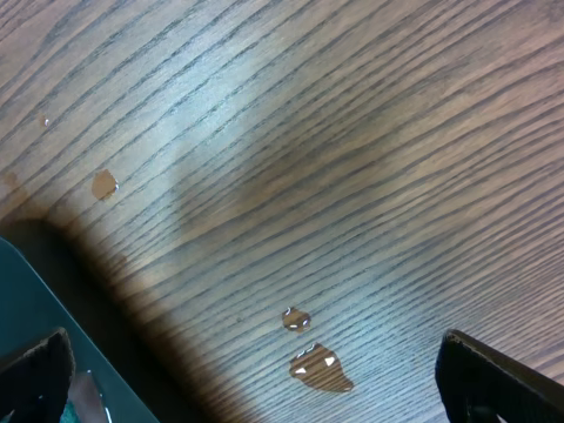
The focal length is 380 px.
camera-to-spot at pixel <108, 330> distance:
17.5 cm
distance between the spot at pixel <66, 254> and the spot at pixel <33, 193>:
3.6 cm
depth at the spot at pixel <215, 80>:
17.6 cm
